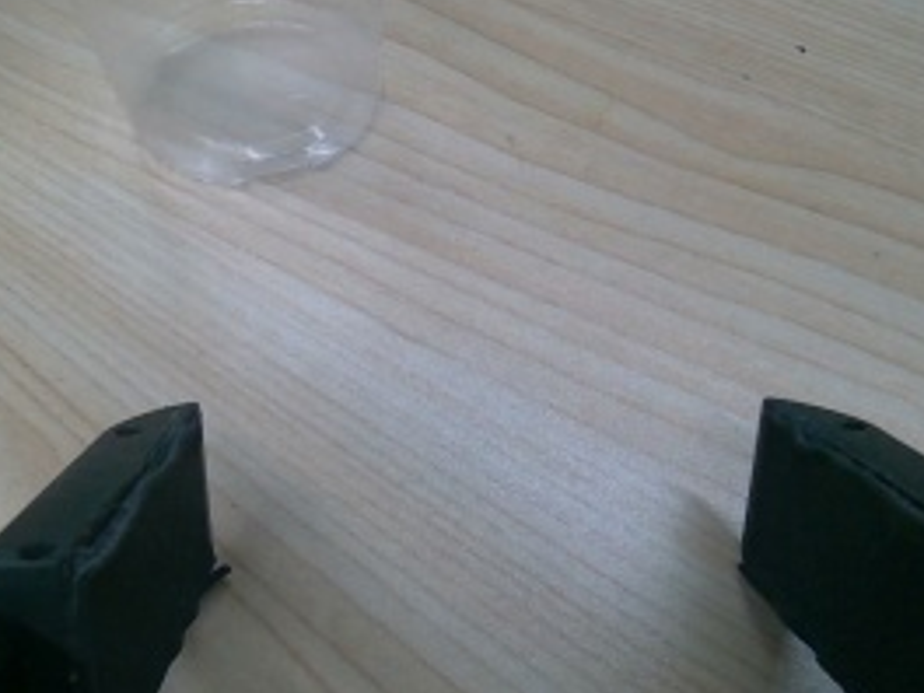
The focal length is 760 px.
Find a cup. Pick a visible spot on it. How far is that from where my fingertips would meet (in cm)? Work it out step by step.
Where the fingertips would meet: pixel (471, 436), depth ≈ 11.2 cm
Cup: pixel (239, 50), depth ≈ 13.2 cm
Forward = object depth - fingertip depth = 13.2 - 11.2 = 2.0 cm
Right of the fingertips ≈ -3.9 cm
Down from the fingertips ≈ -6.6 cm
Straight-line distance = sqrt(forward^2 + right^2 + down^2) = sqrt(2.0^2 + (-3.9)^2 + (-6.6)^2) = 7.9 cm
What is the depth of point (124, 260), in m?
0.129
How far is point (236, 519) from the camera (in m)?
0.106
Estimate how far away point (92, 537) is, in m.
0.062
